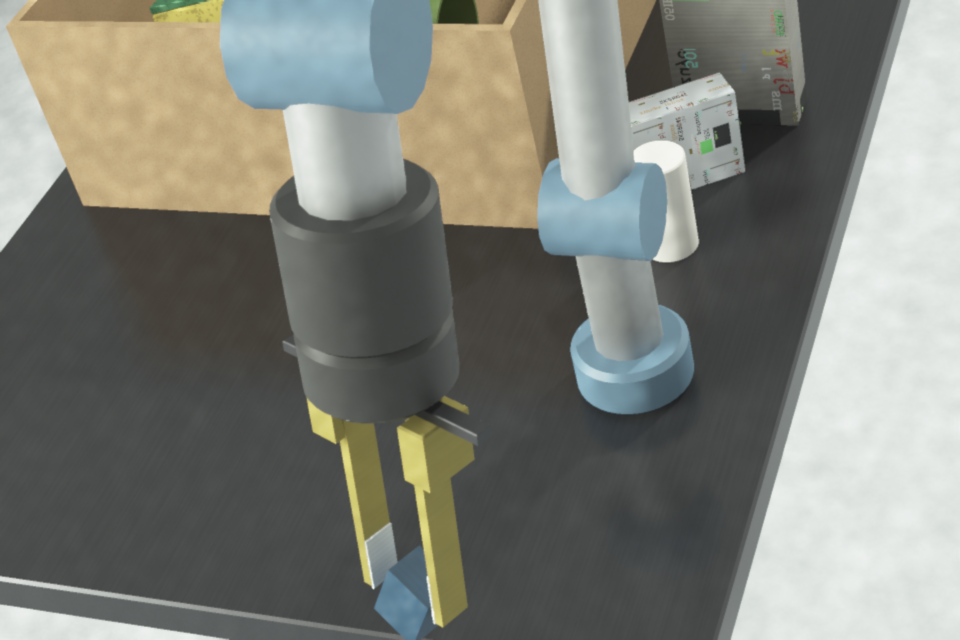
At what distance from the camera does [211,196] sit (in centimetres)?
139.0

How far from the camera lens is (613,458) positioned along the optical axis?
43.95 inches

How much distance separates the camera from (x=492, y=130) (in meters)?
1.255

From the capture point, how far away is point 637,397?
1.127m

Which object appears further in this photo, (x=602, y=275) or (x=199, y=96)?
(x=199, y=96)

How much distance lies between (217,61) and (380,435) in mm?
312

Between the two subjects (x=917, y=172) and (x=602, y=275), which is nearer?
(x=602, y=275)

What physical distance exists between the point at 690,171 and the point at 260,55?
25.91 inches

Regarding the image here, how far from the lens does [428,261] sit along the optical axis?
729 mm

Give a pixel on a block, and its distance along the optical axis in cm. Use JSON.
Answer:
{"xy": [407, 597], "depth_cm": 84.2}

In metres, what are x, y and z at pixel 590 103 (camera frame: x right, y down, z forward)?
(0.062, -0.122, 1.017)

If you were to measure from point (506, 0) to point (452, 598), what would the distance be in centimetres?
81.8

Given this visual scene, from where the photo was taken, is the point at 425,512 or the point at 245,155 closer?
the point at 425,512

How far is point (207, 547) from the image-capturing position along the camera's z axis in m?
1.129

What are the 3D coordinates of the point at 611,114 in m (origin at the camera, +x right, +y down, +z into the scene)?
(0.075, -0.117, 1.024)

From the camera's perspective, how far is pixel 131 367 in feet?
4.194

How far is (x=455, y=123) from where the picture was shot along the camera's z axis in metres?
1.261

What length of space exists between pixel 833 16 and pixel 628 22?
16.3 centimetres
